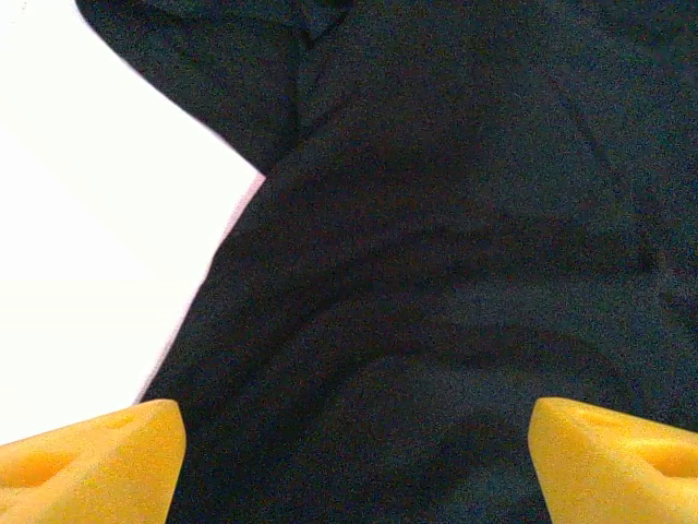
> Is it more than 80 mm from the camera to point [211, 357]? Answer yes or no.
yes
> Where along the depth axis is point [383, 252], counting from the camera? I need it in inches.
Roughly 9 in from the viewpoint.
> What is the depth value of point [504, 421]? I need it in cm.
Close to 21 cm.
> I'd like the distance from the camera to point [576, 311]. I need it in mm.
Its depth is about 246 mm.
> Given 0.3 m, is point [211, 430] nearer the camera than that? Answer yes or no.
yes
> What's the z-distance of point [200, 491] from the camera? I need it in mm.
I'd estimate 177 mm.
